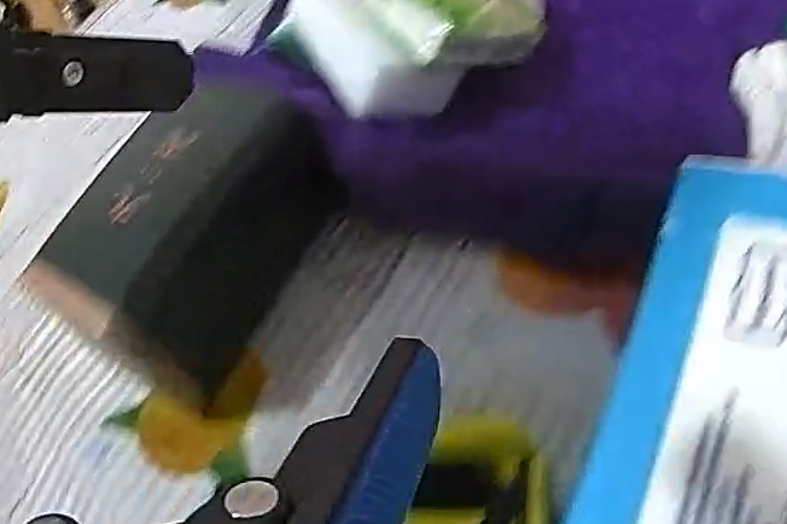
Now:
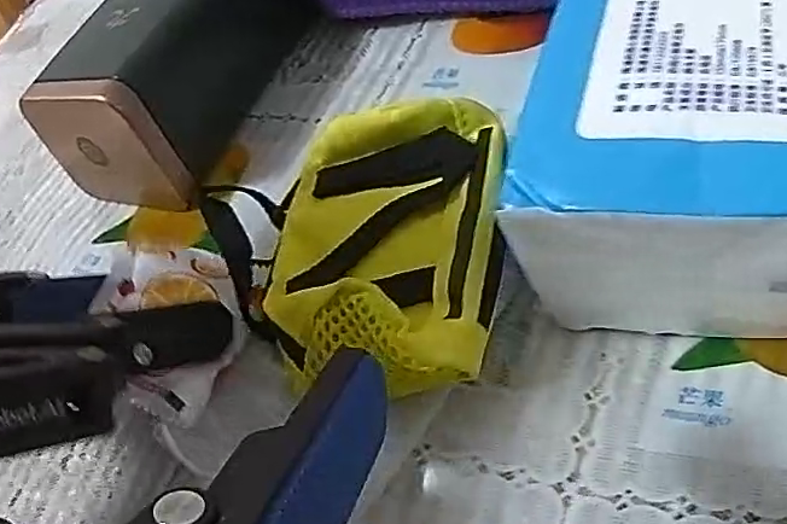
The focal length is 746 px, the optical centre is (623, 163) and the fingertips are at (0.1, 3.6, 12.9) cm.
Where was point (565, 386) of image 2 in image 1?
out of view
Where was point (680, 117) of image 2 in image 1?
out of view
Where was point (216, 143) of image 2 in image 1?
[230, 346]
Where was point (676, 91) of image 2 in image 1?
out of view
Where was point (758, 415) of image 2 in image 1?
out of view
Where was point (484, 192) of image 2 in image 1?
out of view
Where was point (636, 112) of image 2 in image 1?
out of view
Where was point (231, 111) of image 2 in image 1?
[247, 307]
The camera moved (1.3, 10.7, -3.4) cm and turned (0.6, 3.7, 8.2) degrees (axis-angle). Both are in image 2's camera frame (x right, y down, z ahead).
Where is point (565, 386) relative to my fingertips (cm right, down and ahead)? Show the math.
Same point in image 1: out of view, so can't triangulate
Depth ~ 19.2 cm
Right of the camera ~ -1.5 cm
Down from the camera ~ 5.9 cm
From the fingertips = (right, down, depth) - fingertips = (-1.5, 5.9, 19.2) - (0.1, 3.6, 12.9) = (-1.6, 2.3, 6.3) cm
Between the fingers? no
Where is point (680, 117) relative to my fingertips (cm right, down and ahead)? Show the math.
Same point in image 1: out of view, so can't triangulate
Depth ~ 17.4 cm
Right of the camera = (x - centre x) * depth / focal length = (680 - 623) * 17.4 / 746 = 1.3 cm
Down from the camera = (y - centre y) * depth / focal length = (117 - 163) * 17.4 / 746 = -1.1 cm
From the fingertips = (right, down, depth) - fingertips = (1.3, -1.1, 17.4) - (0.1, 3.6, 12.9) = (1.2, -4.7, 4.5) cm
Between the fingers? no
